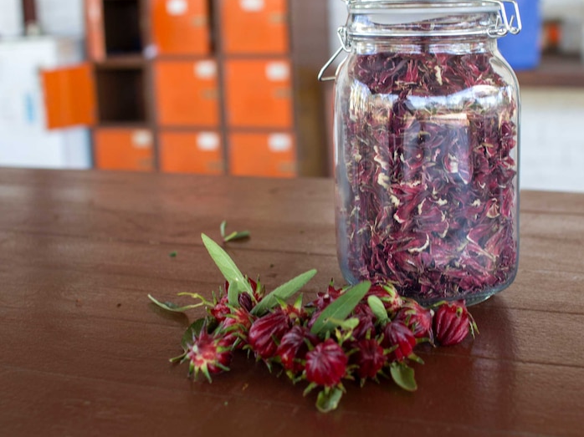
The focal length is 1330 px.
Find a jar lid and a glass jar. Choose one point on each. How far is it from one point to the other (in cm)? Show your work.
Jar lid: at (428, 13), depth ≈ 81.8 cm
Glass jar: at (427, 143), depth ≈ 81.8 cm
Gap across the image ≈ 8.0 cm
Depth gap = 81.8 − 81.8 = 0.0 cm
Total distance = √(gap across the image² + depth gap²) = √(8.0² + 0.0²) = 8.0 cm
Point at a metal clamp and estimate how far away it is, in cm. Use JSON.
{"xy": [335, 55], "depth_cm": 90.2}
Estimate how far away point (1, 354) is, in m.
0.813
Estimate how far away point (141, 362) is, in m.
0.794
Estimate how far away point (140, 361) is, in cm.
79.5
